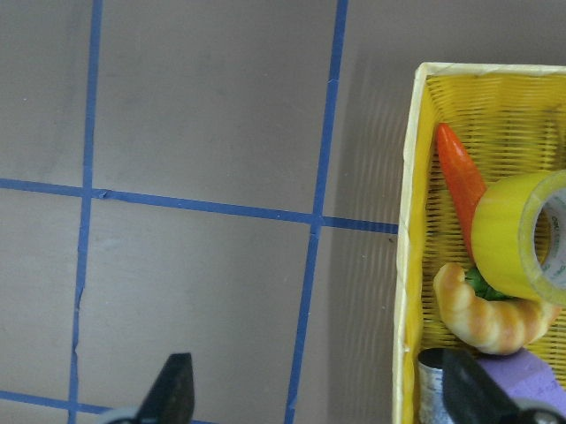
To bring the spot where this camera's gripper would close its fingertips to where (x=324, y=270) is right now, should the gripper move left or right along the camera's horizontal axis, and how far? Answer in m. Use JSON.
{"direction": "right", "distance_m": 0.026}

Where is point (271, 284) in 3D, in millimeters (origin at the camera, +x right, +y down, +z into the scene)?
(-17, 78, 423)

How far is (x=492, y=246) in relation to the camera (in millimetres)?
336

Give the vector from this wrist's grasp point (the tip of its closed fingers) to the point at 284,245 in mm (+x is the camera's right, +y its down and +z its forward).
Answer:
(-15, -23, 258)

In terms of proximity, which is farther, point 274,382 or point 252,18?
point 274,382

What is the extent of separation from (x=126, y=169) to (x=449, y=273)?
0.34m

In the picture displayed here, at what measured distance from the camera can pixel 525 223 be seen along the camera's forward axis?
0.32m

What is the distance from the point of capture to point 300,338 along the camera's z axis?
42.8 centimetres

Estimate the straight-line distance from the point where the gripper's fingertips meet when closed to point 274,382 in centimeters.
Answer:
30.4

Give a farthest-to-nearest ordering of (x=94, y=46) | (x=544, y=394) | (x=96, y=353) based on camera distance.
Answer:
(x=96, y=353) → (x=94, y=46) → (x=544, y=394)

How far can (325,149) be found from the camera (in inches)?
15.90

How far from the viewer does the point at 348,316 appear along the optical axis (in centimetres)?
42.3

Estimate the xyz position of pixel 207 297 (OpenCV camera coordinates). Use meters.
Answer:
(-0.085, 0.092, 0.428)

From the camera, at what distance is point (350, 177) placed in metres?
0.41

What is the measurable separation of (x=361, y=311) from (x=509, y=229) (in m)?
0.17

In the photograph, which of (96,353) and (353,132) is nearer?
(353,132)

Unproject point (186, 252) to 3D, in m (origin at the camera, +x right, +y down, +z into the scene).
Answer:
(-0.106, 0.045, 0.424)

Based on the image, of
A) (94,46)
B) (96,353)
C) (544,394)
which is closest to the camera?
(544,394)

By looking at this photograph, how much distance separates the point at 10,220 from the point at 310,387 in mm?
364

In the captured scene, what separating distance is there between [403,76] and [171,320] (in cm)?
34.2

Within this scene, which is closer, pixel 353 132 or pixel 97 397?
pixel 353 132

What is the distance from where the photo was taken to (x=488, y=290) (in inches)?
15.52

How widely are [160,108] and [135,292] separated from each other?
0.19 m

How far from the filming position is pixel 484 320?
370mm

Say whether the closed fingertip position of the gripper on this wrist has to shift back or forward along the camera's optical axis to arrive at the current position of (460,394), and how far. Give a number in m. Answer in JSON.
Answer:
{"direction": "back", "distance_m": 0.028}

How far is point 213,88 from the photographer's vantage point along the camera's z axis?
0.40m

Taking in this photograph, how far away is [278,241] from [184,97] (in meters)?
0.17
